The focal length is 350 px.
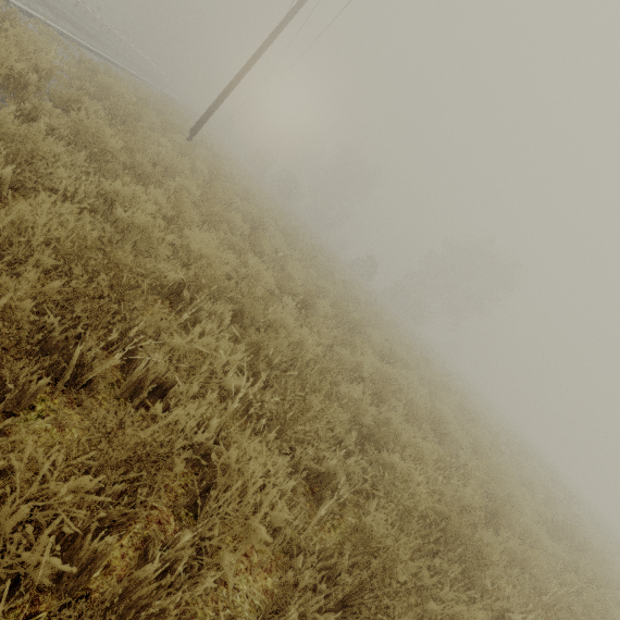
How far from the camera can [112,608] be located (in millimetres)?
1471

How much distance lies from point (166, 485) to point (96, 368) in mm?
854

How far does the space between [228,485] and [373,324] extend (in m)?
10.1

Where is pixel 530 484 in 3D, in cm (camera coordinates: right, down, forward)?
(657, 517, 1051)

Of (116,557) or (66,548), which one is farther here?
(116,557)

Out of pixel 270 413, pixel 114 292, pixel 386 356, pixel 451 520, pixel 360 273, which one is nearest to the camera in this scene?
pixel 114 292

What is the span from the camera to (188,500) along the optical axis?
2201mm

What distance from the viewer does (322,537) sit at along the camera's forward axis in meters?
2.94

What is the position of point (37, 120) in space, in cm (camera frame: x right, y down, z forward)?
(-333, -233, 421)

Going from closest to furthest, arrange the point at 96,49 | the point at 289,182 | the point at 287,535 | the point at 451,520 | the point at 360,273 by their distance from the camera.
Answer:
the point at 287,535 < the point at 451,520 < the point at 96,49 < the point at 360,273 < the point at 289,182

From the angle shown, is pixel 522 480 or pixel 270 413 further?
pixel 522 480

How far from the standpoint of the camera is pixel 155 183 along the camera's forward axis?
18.5 feet

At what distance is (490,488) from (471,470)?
1800mm

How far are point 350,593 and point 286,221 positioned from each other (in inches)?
753

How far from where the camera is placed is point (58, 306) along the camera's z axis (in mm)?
2243

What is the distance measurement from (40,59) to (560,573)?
12956 mm

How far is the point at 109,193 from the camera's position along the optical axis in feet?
12.9

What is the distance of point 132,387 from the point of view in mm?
2450

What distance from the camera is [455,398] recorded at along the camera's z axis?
1245 centimetres

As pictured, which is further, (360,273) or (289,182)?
(289,182)

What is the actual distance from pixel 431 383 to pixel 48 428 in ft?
36.6

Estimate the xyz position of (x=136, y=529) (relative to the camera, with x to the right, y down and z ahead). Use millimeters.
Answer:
(-922, 1160, 1906)
